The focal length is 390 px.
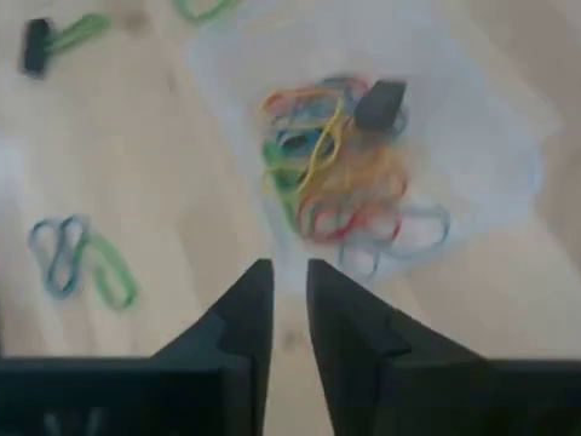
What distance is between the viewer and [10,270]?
33.3cm

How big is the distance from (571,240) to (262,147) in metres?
0.210

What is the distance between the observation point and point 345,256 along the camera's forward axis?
0.913ft

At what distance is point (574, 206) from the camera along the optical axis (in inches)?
10.40

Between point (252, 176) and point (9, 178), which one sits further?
point (9, 178)

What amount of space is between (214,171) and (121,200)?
0.087 meters

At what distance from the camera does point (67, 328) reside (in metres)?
0.307

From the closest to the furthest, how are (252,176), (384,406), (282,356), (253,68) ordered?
(384,406) < (282,356) < (252,176) < (253,68)

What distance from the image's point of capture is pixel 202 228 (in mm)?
308

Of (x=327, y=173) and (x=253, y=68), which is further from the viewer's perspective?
(x=253, y=68)

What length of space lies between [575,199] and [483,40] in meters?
0.132

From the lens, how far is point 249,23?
0.352 metres

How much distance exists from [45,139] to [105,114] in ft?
0.227

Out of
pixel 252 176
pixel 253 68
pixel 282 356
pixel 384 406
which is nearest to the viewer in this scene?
pixel 384 406

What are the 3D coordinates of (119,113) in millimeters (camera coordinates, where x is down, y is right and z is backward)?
(-98, -160, -354)

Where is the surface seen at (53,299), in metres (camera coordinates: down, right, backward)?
(0.069, -0.201, -0.316)

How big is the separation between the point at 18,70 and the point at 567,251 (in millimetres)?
514

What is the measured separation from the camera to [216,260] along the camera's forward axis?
298mm

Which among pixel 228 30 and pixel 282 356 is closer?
pixel 282 356

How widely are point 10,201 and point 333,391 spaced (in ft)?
1.274

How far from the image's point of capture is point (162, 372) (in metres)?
0.034

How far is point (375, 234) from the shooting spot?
278 millimetres

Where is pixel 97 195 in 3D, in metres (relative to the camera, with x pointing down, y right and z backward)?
(-0.020, -0.171, -0.335)
